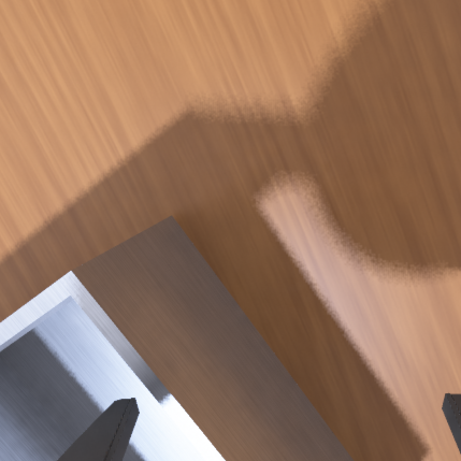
Is the robot's tool lined up with the point at column 18, row 179, allowing 5 cm of error?

No

Say the depth of the bin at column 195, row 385. Measure in cm.

Approximately 11.2 cm

Is the bin on the gripper's right or left side?

Left

How far must the jaws travel forward to reach the level of the point at column 18, row 179? Measure in cm.

Approximately 7.3 cm

on the wrist cam picture how far up or down is the bin from where the fingers aim
Measure in cm.

Up: 0.5 cm

Advance the TCP 9.3 cm along its approach direction: would it remain short of the point at column 383, row 181?

No

